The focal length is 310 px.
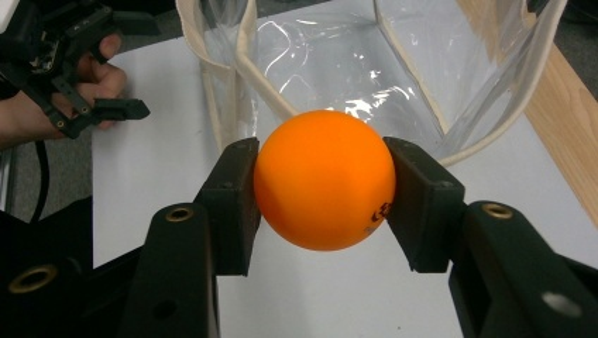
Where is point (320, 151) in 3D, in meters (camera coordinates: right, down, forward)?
(0.006, -0.005, 0.086)

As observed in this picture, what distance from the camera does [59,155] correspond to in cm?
115.3

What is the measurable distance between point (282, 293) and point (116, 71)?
0.975 ft

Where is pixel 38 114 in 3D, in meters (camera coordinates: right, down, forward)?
(-0.259, -0.054, 0.303)

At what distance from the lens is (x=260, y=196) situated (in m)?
0.092

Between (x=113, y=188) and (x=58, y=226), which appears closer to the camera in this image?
(x=113, y=188)

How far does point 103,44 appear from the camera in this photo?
31.1cm

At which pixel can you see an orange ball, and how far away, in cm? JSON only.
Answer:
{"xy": [325, 180], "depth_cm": 8.4}

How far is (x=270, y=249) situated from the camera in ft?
1.017

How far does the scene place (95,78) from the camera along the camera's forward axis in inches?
13.04

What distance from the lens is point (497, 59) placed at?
0.358 meters

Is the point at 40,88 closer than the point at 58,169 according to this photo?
Yes

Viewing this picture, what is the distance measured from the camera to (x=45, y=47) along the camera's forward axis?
27.6cm

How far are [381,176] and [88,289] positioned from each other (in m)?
0.075

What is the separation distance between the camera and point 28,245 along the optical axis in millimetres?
447

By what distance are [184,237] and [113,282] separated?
0.020 meters

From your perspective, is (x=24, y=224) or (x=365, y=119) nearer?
(x=365, y=119)

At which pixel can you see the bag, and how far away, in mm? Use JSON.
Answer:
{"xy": [332, 64], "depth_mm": 381}

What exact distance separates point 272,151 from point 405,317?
0.259 meters
